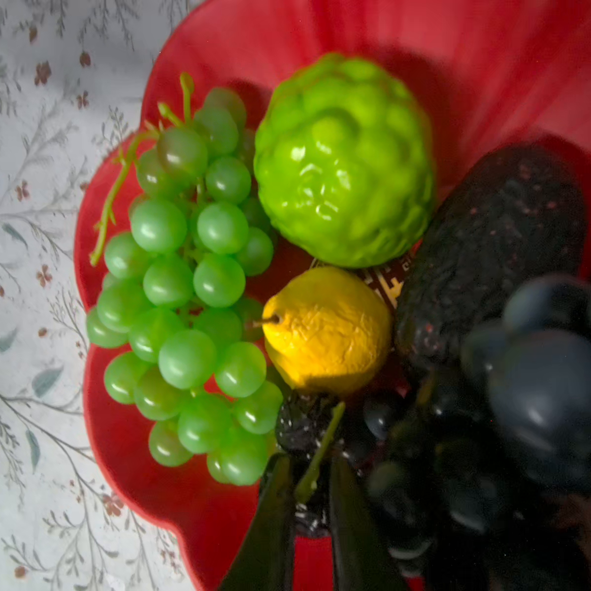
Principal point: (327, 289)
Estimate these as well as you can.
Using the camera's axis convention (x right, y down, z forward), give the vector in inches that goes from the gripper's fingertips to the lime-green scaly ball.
(0.4, -3.3, 0.2)

